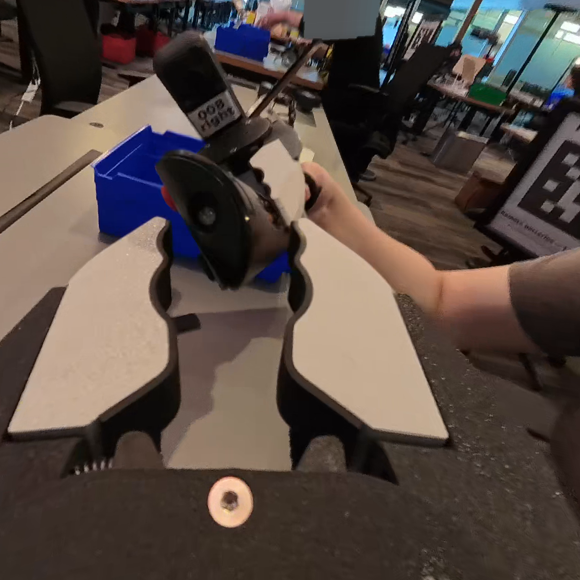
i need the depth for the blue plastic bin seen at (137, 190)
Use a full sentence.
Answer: The blue plastic bin seen at (137, 190) is at a depth of 43.0 cm.
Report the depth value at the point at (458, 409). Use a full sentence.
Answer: As far as I can tell, the point at (458, 409) is 7.5 cm from the camera.
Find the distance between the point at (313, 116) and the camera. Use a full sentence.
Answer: Along the camera's viewing axis, the point at (313, 116) is 154.5 cm out.
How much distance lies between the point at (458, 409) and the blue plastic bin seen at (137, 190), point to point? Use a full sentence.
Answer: The real-world distance between the point at (458, 409) and the blue plastic bin seen at (137, 190) is approximately 44.4 cm.
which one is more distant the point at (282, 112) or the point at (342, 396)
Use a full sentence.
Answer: Ranking the point at (282, 112) and the point at (342, 396) by depth, the farther comes out as the point at (282, 112).
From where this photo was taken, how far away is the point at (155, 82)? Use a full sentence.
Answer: Looking through the camera, the point at (155, 82) is about 126.5 cm away.
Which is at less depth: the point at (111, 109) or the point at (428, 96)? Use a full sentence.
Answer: Weighing the point at (111, 109) against the point at (428, 96) for camera distance, the nearer is the point at (111, 109).
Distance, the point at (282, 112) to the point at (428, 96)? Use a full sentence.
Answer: The straight-line distance between the point at (282, 112) and the point at (428, 96) is 436.8 cm.
